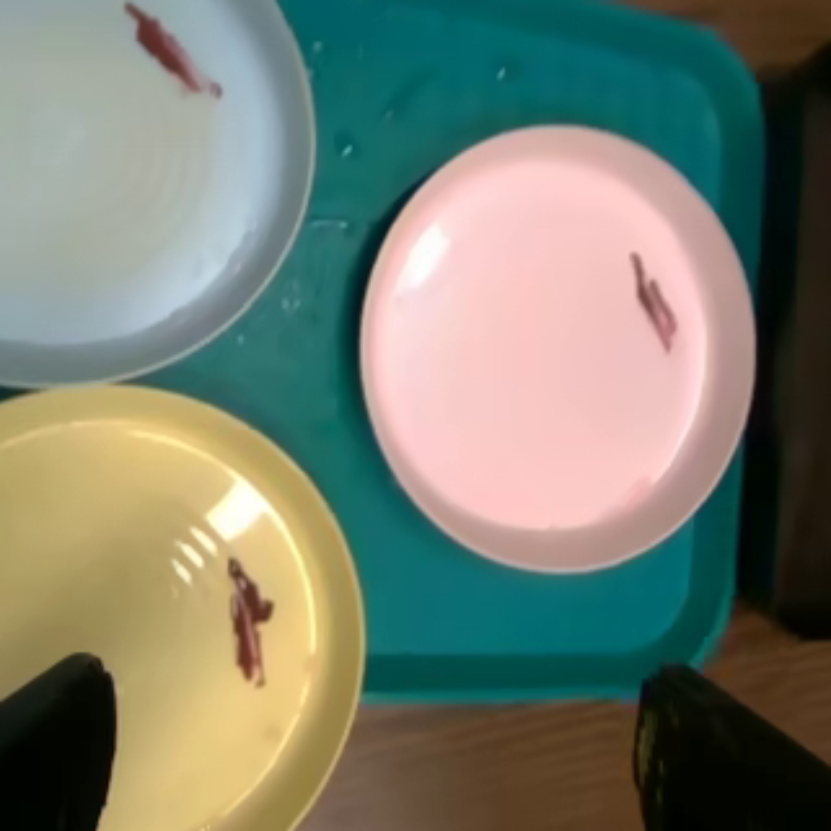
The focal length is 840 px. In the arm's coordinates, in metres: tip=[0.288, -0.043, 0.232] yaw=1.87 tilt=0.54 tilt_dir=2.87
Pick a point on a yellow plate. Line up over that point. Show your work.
Yellow plate: at (42, 542)
Going straight down, the gripper lands at: (184, 484)
Offset right in the image: about -0.050 m
Offset up in the image: about -0.019 m
Image right, in the arm's axes = (cos(yaw), sin(yaw)) = (cos(1.87), sin(1.87)) = (-0.295, 0.956)
Image up, in the arm's axes = (-sin(yaw), cos(yaw)) = (-0.956, -0.295)
Move = offset right * image right + offset up * image up = -0.050 * (-0.295, 0.956) + (-0.019) * (-0.956, -0.295) = (0.033, -0.042) m
Goal = tip + move = (0.288, -0.043) + (0.033, -0.042) = (0.321, -0.085) m
Distance to move = sqrt(0.033^2 + (-0.042)^2) = 0.053 m
Lined up already (within 0.02 m)? 0.053 >= 0.02, so no
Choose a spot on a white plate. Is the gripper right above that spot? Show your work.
White plate: at (37, 195)
Going straight down, the gripper lands at: (184, 484)
Offset right in the image: about -0.053 m
Offset up in the image: about 0.105 m
Image right, in the arm's axes = (cos(yaw), sin(yaw)) = (cos(1.87), sin(1.87)) = (-0.295, 0.956)
Image up, in the arm's axes = (-sin(yaw), cos(yaw)) = (-0.956, -0.295)
Move = offset right * image right + offset up * image up = -0.053 * (-0.295, 0.956) + 0.105 * (-0.956, -0.295) = (-0.085, -0.082) m
Goal = tip + move = (0.288, -0.043) + (-0.085, -0.082) = (0.203, -0.125) m
Distance to move = sqrt((-0.085)^2 + (-0.082)^2) = 0.118 m
Lined up (within 0.02 m)? 0.118 >= 0.02, so no
